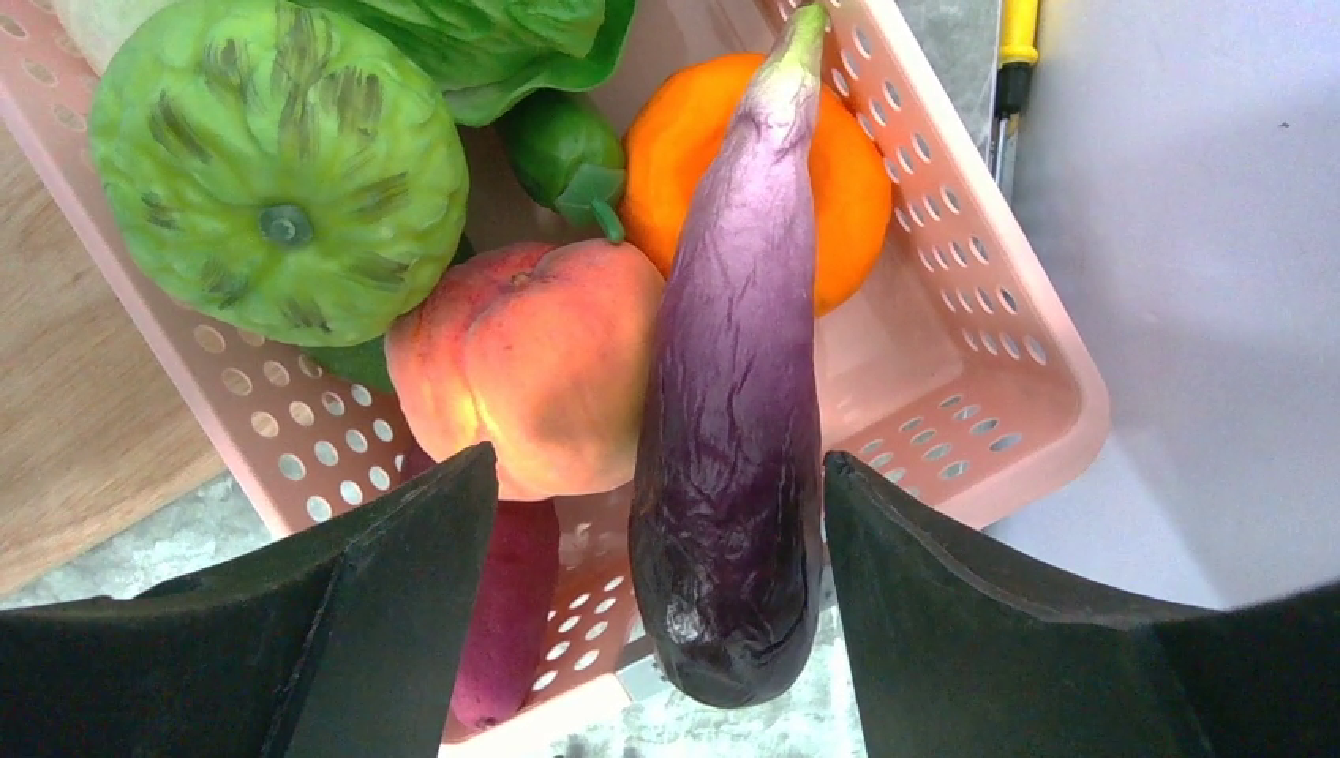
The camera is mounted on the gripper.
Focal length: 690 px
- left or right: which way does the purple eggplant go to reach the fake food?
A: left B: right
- A
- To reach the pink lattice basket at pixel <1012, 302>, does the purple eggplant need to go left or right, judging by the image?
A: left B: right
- B
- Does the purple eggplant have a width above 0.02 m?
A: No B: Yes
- B
